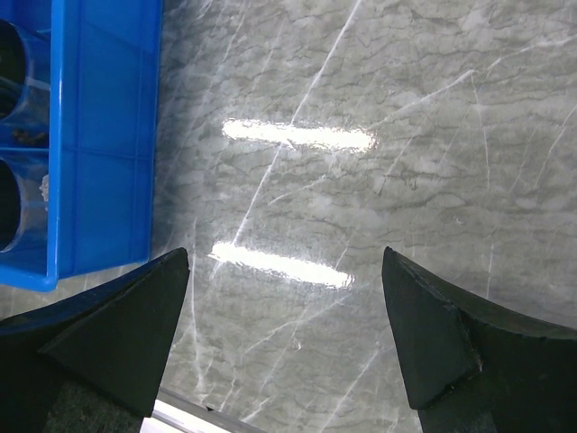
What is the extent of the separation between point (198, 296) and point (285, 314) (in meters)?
0.075

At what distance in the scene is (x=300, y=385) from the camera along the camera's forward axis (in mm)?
250

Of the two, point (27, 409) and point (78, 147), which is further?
point (78, 147)

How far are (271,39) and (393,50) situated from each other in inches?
3.39

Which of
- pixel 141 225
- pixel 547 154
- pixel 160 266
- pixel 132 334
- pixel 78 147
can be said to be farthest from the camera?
pixel 141 225

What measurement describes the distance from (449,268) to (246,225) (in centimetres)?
14.0

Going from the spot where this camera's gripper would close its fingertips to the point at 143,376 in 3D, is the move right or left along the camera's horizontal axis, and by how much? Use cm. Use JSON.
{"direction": "left", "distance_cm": 4.1}

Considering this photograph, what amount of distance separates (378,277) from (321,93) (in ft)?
0.416

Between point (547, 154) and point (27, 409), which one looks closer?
point (27, 409)

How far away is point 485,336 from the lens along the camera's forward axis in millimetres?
68

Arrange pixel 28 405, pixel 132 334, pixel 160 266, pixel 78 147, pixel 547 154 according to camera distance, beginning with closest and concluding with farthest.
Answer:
pixel 28 405 < pixel 132 334 < pixel 160 266 < pixel 547 154 < pixel 78 147

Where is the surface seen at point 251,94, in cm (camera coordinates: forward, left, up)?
(25.6, 3.1, 8.7)

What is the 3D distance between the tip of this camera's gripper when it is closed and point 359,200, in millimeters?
98

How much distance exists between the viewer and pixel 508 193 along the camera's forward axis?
199mm

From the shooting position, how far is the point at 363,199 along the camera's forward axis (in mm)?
229

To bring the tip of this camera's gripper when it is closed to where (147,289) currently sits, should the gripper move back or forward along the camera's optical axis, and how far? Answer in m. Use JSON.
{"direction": "back", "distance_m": 0.039}

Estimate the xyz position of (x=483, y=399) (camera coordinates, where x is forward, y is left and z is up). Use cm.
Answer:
(6.9, -3.7, -3.6)

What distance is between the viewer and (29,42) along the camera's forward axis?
0.211 m

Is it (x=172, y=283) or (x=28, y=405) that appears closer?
(x=28, y=405)

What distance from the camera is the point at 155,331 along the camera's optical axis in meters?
0.116

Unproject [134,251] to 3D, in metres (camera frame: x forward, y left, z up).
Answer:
(0.275, 0.125, -0.028)

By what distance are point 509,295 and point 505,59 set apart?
0.133m

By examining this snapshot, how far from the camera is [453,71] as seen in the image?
20.7cm

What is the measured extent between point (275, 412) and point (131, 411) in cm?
18.5

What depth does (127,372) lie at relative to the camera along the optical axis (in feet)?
0.321

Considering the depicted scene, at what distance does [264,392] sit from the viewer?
0.858 ft

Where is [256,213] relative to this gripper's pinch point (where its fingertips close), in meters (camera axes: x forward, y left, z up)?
(0.109, 0.023, 0.019)
